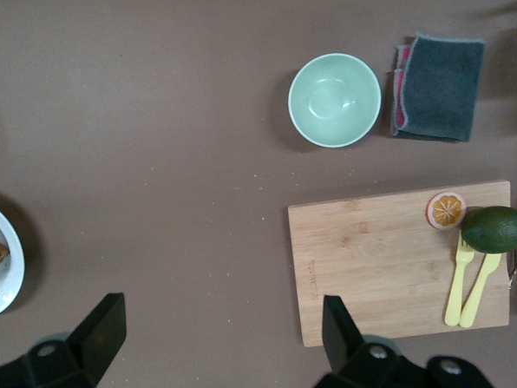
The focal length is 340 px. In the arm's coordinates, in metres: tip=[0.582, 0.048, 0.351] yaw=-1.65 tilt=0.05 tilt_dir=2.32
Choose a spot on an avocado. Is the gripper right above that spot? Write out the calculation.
Avocado: at (494, 228)
Where the gripper would land: (247, 184)
Offset right in the image ≈ 0.330 m
Offset up in the image ≈ -0.049 m
Image right, in the arm's axes = (cos(yaw), sin(yaw)) = (cos(-1.65), sin(-1.65)) = (-0.079, -0.997)
Image up, in the arm's axes = (-sin(yaw), cos(yaw)) = (0.997, -0.079)
Move = offset right × image right + offset up × image up = 0.330 × (-0.079, -0.997) + (-0.049) × (0.997, -0.079) = (-0.075, -0.325) m
New position = tip + move = (0.582, 0.048) + (-0.075, -0.325) = (0.507, -0.277) m
Length of the move = √((-0.075)² + (-0.325)²) = 0.334 m
Lined up (within 0.02 m)? 0.334 ≥ 0.02, so no
